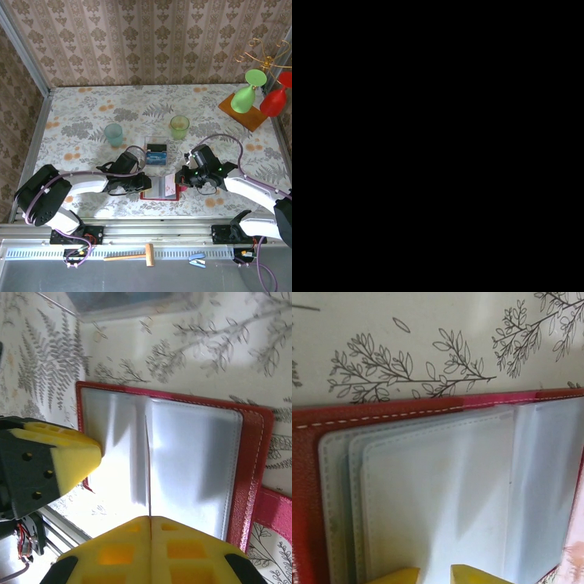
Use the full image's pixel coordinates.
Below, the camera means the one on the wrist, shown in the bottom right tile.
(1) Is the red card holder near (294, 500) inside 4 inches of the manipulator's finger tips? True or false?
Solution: True
